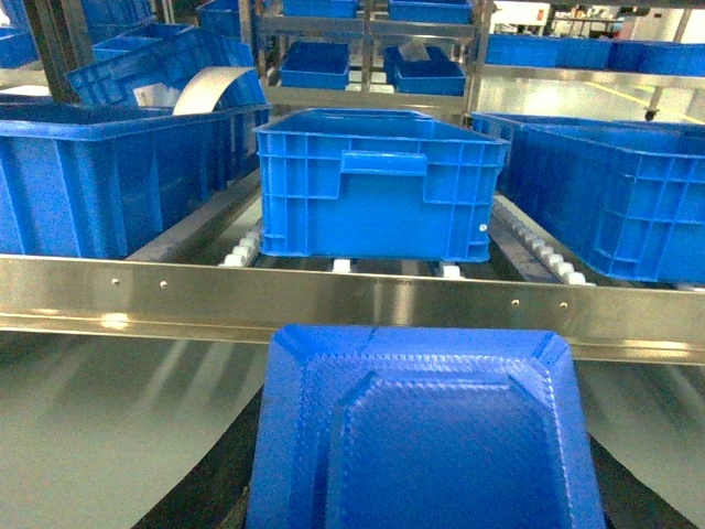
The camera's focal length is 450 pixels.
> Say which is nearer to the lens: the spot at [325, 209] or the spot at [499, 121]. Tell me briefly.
I'd say the spot at [325, 209].
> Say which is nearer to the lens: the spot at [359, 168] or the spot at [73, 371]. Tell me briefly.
I'd say the spot at [359, 168].
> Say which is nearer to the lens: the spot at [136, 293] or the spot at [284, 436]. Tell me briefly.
I'd say the spot at [284, 436].
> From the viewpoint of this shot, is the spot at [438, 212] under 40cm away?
No
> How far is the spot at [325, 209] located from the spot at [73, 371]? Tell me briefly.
Estimated: 67.3cm.
